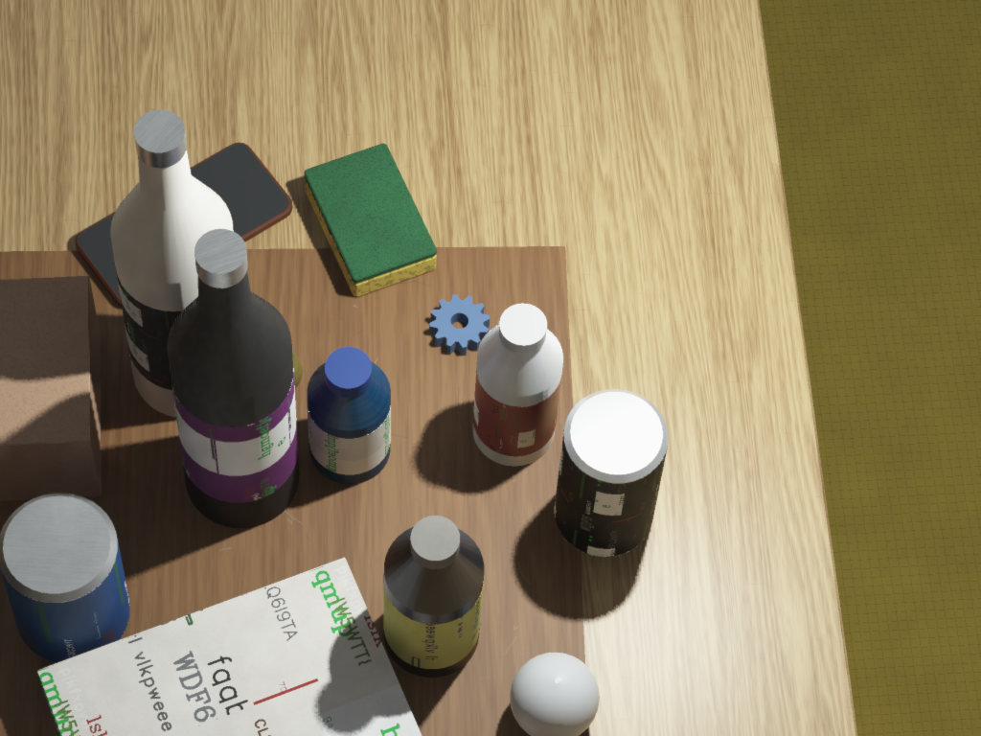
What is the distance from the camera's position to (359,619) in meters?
1.862

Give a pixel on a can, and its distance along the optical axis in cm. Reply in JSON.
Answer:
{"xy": [64, 576], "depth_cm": 178.4}

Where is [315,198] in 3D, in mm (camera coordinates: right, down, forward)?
(-121, -117, 2015)

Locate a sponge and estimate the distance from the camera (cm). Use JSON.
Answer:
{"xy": [370, 219], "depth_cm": 200.6}

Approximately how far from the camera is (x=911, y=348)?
2866 millimetres

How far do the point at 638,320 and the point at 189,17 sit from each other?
1.323 feet

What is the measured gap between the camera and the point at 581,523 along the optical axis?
1884 mm

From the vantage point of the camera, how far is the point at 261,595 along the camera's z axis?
1867 mm

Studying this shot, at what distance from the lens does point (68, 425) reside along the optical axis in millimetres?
1861

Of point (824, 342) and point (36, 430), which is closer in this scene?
point (36, 430)

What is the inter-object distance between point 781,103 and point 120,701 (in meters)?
1.366

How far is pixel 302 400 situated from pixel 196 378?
0.222 metres

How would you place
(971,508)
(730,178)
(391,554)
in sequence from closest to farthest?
(391,554) → (730,178) → (971,508)

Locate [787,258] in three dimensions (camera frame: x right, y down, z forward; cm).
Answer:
(20.7, -7.7, 203.5)

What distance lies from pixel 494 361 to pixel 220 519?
0.713 feet

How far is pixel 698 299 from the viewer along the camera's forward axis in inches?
79.44

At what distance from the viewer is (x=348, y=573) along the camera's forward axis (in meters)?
1.876

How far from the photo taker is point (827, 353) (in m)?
2.860

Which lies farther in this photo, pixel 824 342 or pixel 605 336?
pixel 824 342
